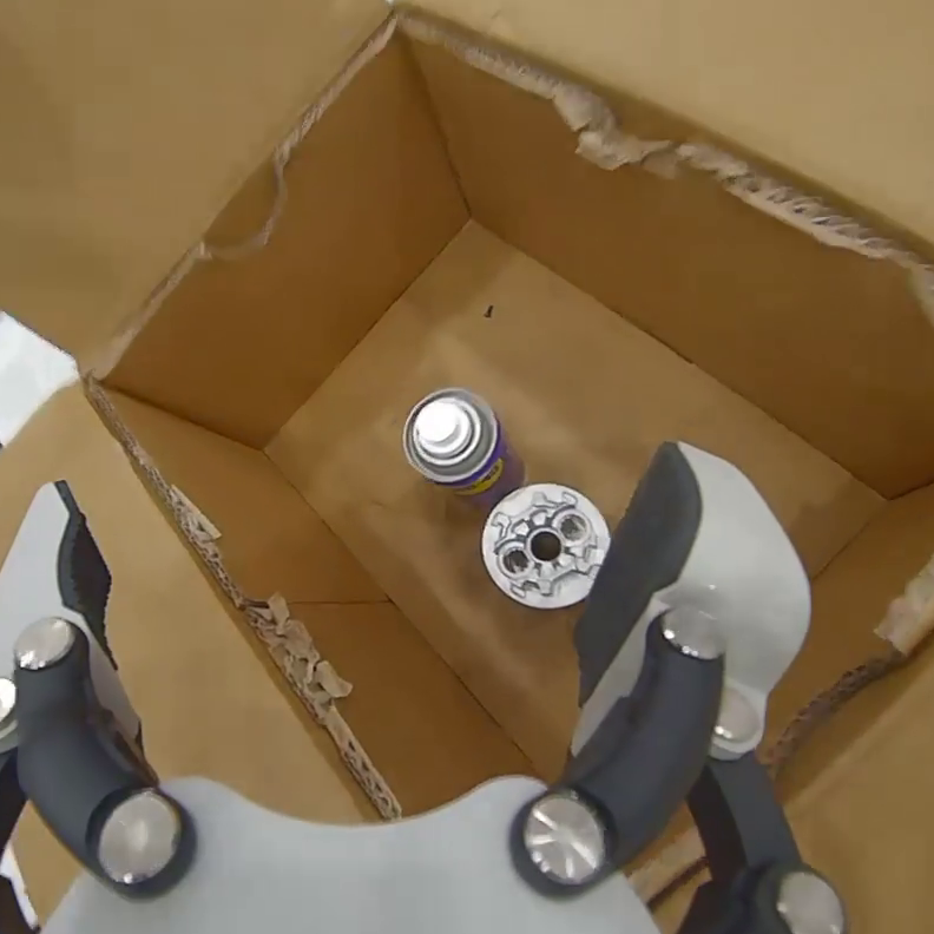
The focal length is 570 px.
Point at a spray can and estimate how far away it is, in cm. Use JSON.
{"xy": [451, 439], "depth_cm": 27.2}
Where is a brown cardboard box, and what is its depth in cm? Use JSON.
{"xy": [744, 132], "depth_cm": 17.8}
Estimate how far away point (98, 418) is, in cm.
26.1
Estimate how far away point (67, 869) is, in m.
0.190
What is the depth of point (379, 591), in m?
0.342
